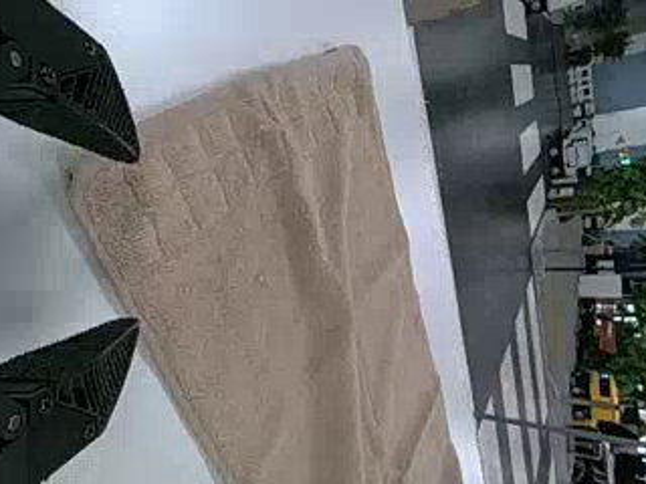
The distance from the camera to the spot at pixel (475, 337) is 3.8 meters.
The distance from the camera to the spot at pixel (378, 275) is 0.4 meters.
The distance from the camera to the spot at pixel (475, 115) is 4.2 meters.
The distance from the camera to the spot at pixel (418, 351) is 0.5 meters.
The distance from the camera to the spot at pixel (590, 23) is 11.5 meters.
